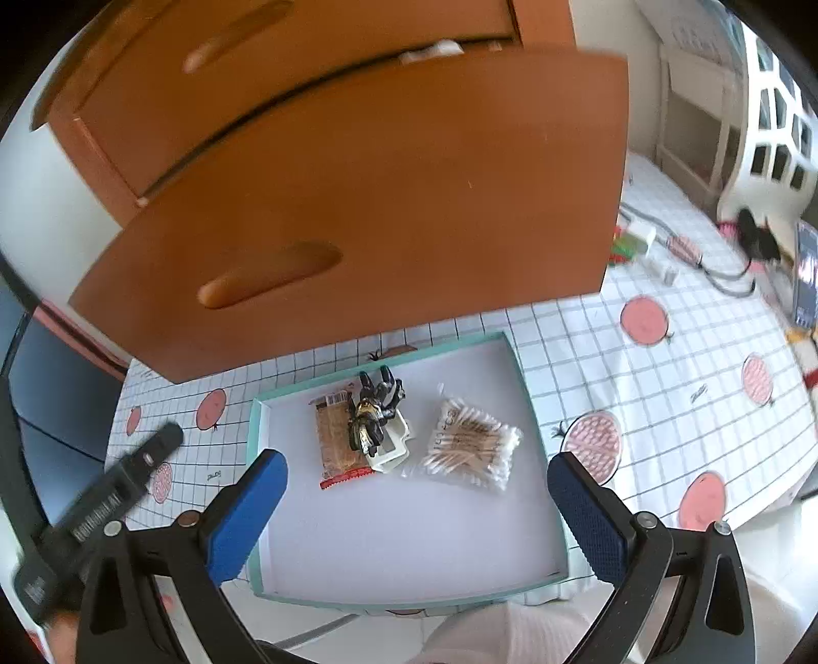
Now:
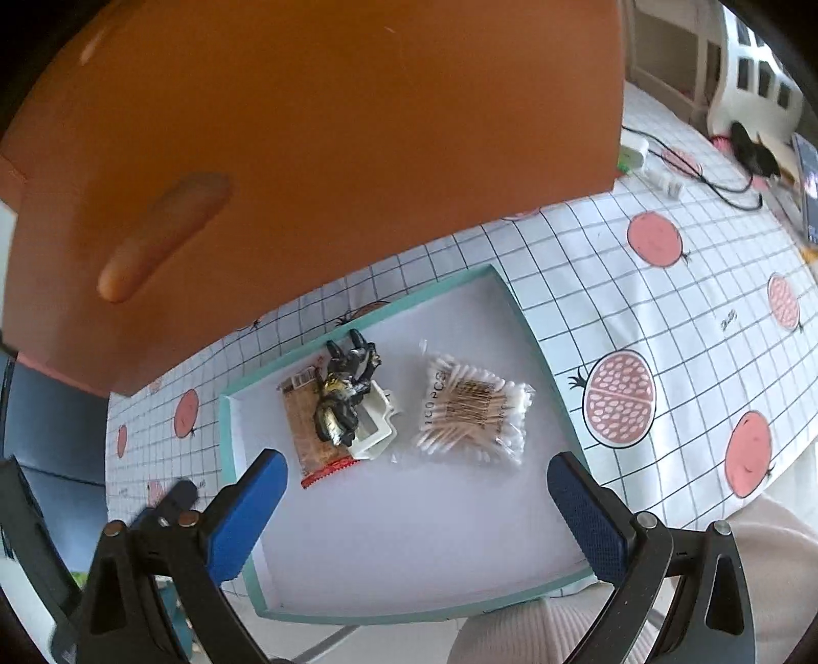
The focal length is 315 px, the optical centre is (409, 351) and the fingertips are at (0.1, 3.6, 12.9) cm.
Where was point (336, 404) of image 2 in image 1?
[369, 422]
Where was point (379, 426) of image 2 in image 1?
[396, 446]
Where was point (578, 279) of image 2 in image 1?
[572, 350]
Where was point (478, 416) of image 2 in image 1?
[477, 448]
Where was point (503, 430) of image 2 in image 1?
[495, 462]
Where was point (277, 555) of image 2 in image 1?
[281, 544]
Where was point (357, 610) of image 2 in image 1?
[349, 598]
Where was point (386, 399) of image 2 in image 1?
[405, 425]
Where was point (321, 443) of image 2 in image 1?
[347, 453]
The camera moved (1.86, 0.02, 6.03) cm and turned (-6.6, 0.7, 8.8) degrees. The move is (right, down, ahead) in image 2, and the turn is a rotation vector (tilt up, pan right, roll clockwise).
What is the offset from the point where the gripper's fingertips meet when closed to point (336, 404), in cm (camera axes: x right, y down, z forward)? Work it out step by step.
In image 1: (369, 422)
Lens distortion: small
Without the rotation = (369, 422) rotated by (6.6, -0.7, -8.8) degrees = (374, 390)
Shift in x = 374 - 336 = 38 px
Pixels from centre = 374 - 409 = -35 px
Depth = (focal length × move right - pixels from centre × move ahead) / shift = (315 × 1.86 - (-35) × 6.03) / 38 = (585.9 - (-211.05)) / 38 = 796.95 / 38 = 21.0 cm
Right of the camera ≈ -5.0 cm
Down from the camera ≈ 3.7 cm
Offset = (right, down, depth) - fingertips = (-5.0, 3.7, 21.0) - (0.1, 3.6, 12.9) = (-5.1, 0.1, 8.1) cm
Between the fingers? no
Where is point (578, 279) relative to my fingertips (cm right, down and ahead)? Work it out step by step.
In image 1: (572, 350)
Lens distortion: too large to triangulate
Estimated depth ≈ 22.6 cm
Right of the camera ≈ 13.8 cm
Down from the camera ≈ -5.8 cm
Offset = (right, down, depth) - fingertips = (13.8, -5.8, 22.6) - (0.1, 3.6, 12.9) = (13.7, -9.4, 9.7) cm
Between the fingers? no
